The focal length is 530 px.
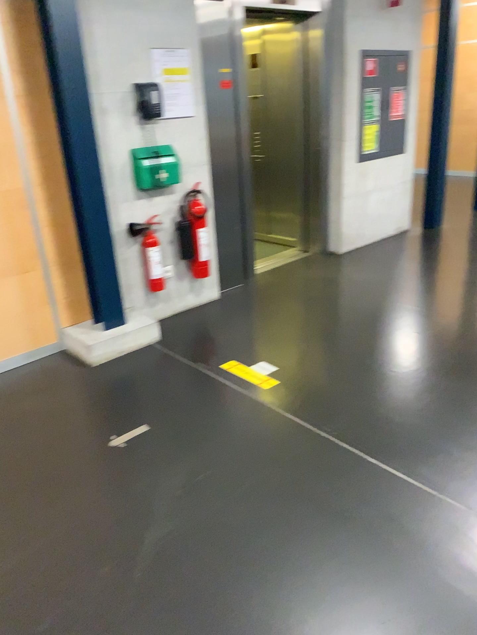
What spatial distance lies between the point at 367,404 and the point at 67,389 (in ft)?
5.46

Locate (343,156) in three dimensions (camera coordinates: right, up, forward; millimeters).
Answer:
(980, 1437, 4902)

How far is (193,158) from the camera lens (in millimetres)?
3828

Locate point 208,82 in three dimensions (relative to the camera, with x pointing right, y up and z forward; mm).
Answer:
(-209, 1665, 3832)

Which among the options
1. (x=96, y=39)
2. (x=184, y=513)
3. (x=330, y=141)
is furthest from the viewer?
(x=330, y=141)

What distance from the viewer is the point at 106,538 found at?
1.94 meters

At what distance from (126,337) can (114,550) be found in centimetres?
170

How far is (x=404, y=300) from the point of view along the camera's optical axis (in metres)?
3.91

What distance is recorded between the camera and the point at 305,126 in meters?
4.95

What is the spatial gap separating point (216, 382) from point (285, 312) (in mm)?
1083

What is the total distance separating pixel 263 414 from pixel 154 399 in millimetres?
615

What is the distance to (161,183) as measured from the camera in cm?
364

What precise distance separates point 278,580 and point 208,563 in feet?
0.81

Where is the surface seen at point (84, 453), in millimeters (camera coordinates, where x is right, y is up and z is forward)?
(-704, -661, 2426)

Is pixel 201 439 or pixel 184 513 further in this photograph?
pixel 201 439

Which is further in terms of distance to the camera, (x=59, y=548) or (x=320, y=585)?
(x=59, y=548)

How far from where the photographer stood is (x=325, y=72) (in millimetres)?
4629

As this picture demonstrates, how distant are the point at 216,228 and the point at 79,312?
1330 millimetres

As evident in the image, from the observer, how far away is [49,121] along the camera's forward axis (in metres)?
3.08

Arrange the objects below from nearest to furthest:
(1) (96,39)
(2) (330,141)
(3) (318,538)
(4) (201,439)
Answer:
(3) (318,538) < (4) (201,439) < (1) (96,39) < (2) (330,141)

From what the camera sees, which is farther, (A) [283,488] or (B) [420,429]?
(B) [420,429]

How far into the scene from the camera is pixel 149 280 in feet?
12.5

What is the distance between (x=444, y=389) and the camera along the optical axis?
2.75 meters
